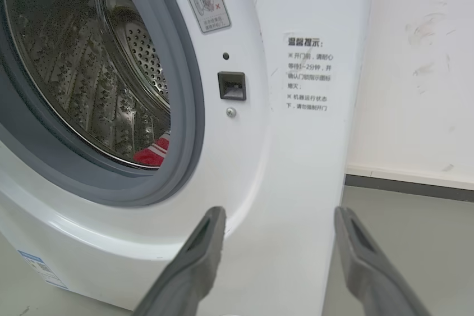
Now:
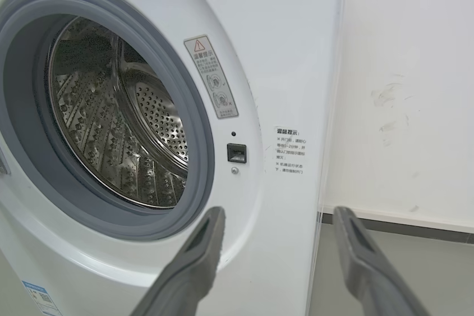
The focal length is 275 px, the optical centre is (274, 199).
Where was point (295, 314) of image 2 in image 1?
[313, 292]
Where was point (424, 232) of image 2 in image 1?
[457, 194]
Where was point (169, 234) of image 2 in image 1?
[160, 199]
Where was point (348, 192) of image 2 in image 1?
[371, 149]
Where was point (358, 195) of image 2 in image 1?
[383, 152]
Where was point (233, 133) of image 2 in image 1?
[225, 56]
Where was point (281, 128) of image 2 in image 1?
[294, 37]
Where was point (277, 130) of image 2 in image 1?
[289, 40]
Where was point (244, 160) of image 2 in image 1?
[242, 97]
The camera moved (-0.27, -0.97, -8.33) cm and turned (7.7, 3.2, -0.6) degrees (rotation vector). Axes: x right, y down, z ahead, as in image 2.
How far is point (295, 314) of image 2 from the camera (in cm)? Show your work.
In image 1: (313, 292)
Lens distortion: small
With the camera's turn undone = (313, 292) rotated by (-7.7, -3.2, 0.6) degrees = (298, 335)
Parallax in y = 335 - 314 = 21 px
Pixels from centre = 335 - 199 = 136 px
Depth = (focal length × move down - pixels from centre × move ahead) / parallax = (275 × (-0.97) - 136 × (-8.33)) / 21 = (-266.75 - (-1132.88)) / 21 = 866.13 / 21 = 41.2 cm
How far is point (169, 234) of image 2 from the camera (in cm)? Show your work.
In image 1: (160, 199)
Lens distortion: small
With the camera's turn undone = (160, 199) rotated by (-7.7, -3.2, 0.6) degrees = (140, 235)
Parallax in x = 140 - 169 = -29 px
Pixels from centre = 140 - 274 = -134 px
Depth = (focal length × move right - pixels from centre × move ahead) / parallax = (275 × (-0.27) - (-134) × (-8.33)) / (-29) = (-74.25 - 1116.22) / (-29) = -1190.47 / (-29) = 41.1 cm
